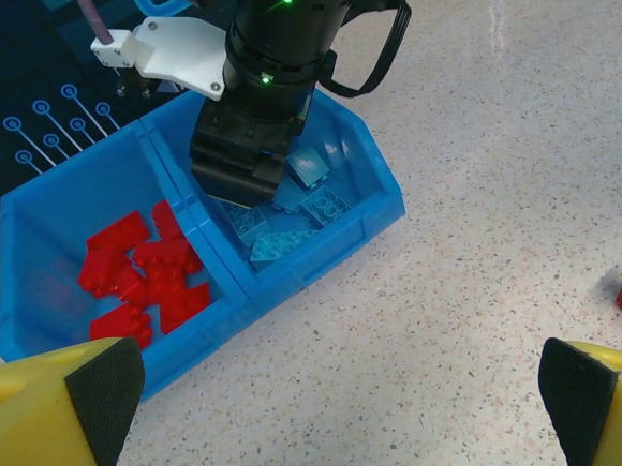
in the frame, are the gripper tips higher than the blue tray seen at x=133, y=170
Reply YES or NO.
NO

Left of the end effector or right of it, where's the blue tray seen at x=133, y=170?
left

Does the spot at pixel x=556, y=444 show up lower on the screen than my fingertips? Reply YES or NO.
YES

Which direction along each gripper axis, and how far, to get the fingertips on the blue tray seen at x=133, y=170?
left 22.6 cm, down 9.6 cm, forward 34.9 cm

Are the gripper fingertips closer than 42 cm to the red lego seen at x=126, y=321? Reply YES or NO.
YES

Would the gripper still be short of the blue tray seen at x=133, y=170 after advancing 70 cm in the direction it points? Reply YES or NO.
NO

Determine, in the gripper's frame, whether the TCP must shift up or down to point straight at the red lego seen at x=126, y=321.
down

